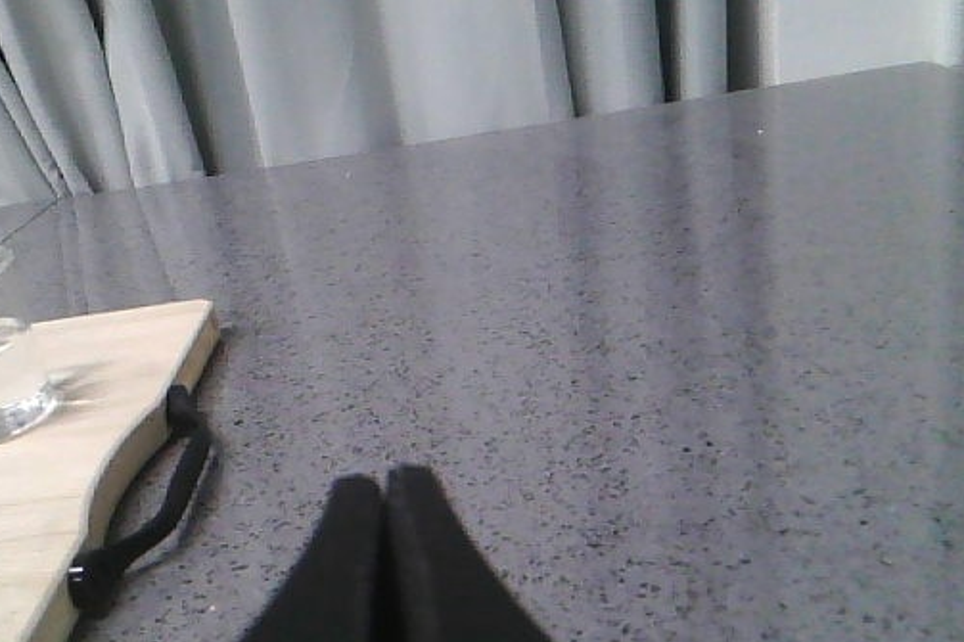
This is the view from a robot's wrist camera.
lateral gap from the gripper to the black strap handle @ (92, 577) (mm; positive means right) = -80
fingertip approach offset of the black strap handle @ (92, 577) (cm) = 11.5
